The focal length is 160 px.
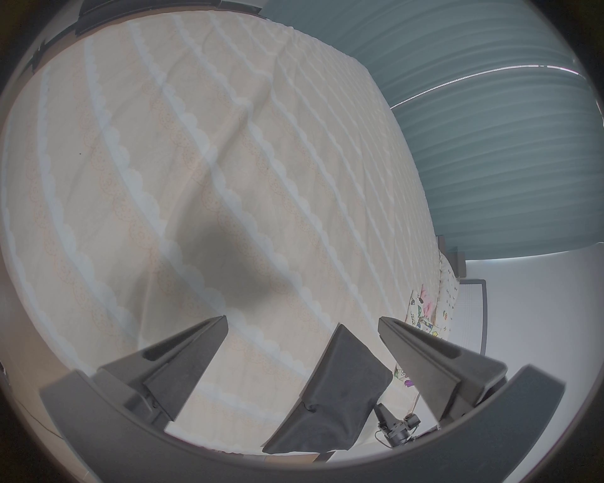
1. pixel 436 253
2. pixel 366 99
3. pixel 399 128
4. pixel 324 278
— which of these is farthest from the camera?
pixel 436 253

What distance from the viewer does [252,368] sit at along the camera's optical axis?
0.476 ft

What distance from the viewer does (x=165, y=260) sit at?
0.109 meters

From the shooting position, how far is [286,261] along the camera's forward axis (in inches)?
7.32

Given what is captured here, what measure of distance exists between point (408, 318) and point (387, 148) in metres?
0.585

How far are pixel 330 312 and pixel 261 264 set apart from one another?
0.131m

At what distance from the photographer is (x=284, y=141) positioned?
0.198m

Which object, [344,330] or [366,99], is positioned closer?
[344,330]

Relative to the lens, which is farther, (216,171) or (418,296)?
(418,296)

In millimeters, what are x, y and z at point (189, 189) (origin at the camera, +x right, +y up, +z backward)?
(-98, 46, -124)

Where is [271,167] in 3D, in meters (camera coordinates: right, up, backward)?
(-0.035, 0.088, -0.182)

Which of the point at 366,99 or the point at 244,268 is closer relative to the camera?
the point at 244,268

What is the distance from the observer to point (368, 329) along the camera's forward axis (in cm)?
29.8

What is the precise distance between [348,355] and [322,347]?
0.056 m

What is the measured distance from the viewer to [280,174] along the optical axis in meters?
0.190

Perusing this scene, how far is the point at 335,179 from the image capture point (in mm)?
259

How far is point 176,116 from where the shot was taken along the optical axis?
11.2cm

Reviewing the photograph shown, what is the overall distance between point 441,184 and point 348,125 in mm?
1367

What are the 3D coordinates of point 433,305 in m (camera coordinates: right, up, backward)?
(0.872, -0.418, -0.853)

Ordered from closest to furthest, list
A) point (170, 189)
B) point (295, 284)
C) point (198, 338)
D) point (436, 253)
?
point (198, 338)
point (170, 189)
point (295, 284)
point (436, 253)

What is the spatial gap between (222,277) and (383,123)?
2.542 feet

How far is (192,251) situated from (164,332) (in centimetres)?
7.5

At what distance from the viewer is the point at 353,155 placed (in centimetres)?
30.9
